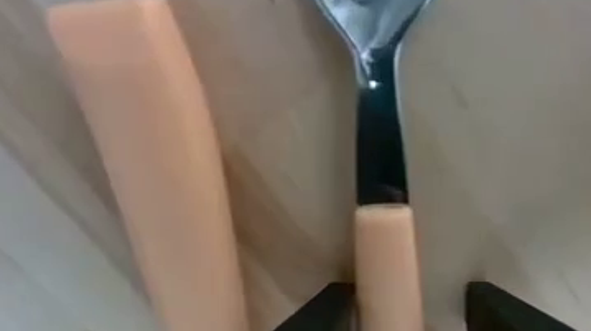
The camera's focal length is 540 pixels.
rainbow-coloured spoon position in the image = not in this picture
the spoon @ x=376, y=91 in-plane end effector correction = 10 millimeters left / 45 millimeters up
